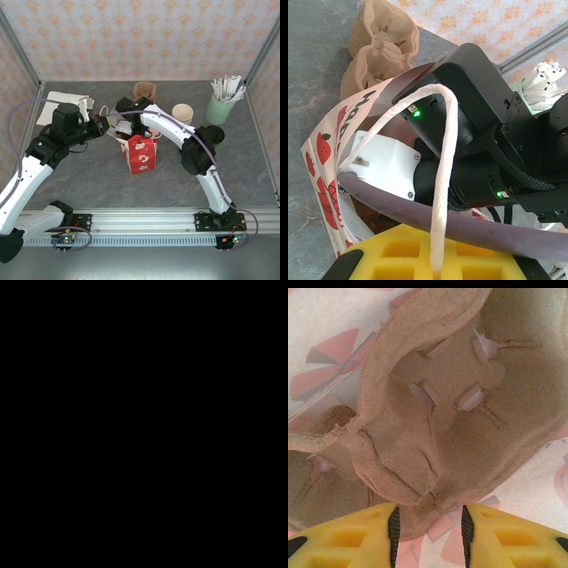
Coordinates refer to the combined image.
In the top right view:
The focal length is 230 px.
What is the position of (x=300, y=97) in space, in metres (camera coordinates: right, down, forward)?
(-0.202, -0.067, 0.366)

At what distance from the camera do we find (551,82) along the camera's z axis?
1.572 feet

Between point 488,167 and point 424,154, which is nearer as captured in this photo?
point 488,167

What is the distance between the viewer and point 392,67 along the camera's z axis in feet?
1.242

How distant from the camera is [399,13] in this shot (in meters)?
0.416

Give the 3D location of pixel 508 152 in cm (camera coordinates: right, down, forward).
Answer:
(4.9, 0.8, 13.8)

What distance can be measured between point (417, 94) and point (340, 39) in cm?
39.6

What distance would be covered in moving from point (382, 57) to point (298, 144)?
0.602 feet

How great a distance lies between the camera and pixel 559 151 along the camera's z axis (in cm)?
12.0

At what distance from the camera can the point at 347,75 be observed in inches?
13.54

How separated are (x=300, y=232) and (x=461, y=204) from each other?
24.7cm

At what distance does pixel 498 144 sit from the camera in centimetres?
13.8

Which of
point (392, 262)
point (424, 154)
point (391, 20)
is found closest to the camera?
point (392, 262)

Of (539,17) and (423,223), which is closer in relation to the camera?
(423,223)

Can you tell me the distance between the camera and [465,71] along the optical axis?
13.0 cm

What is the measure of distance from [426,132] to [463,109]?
0.031 metres

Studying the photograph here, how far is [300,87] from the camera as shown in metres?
0.370
